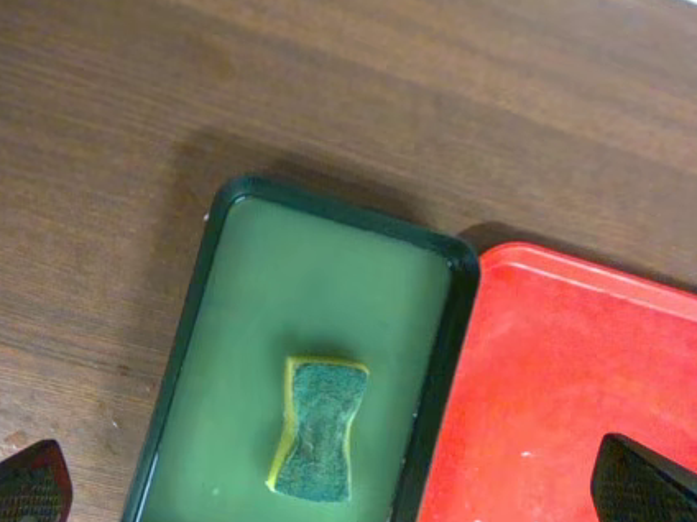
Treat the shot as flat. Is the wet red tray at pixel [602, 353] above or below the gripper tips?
Above.

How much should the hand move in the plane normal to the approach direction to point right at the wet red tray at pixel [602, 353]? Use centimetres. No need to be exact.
21 centimetres to the right, 17 centimetres down.

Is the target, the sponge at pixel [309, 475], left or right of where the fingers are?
Left.

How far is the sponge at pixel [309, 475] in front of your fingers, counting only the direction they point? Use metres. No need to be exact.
Approx. 0.19 metres.

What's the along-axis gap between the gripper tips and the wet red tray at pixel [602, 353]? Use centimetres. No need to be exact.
Approx. 29 centimetres.

